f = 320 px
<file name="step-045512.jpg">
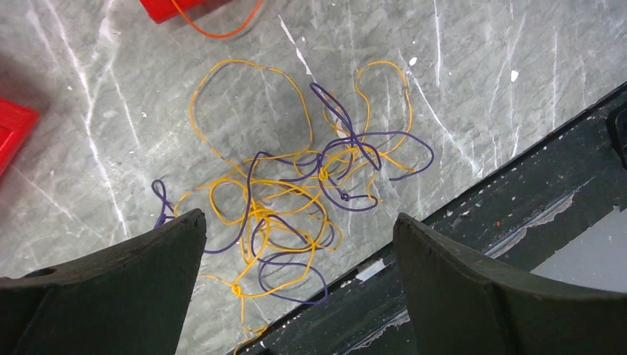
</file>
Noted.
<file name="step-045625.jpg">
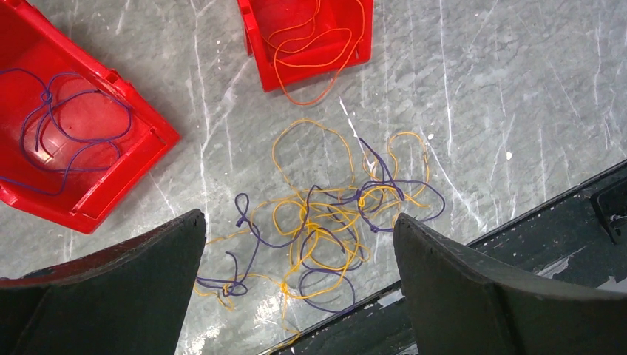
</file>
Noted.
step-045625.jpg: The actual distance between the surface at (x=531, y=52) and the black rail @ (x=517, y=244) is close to 246 millimetres.
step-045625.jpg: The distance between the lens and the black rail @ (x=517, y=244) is 385 millimetres.
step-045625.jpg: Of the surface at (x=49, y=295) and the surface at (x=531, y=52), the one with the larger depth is the surface at (x=531, y=52).
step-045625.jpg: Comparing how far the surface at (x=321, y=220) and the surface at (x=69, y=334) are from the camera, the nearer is the surface at (x=69, y=334).
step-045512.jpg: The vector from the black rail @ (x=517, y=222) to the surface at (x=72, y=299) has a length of 373 millimetres.
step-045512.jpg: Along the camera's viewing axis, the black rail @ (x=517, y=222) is 329 millimetres out.
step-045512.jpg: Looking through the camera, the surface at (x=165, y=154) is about 243 millimetres away.
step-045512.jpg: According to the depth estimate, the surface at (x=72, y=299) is 66 millimetres from the camera.
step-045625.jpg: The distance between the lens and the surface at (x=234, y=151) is 340 millimetres.
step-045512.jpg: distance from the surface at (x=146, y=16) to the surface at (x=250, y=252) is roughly 195 millimetres
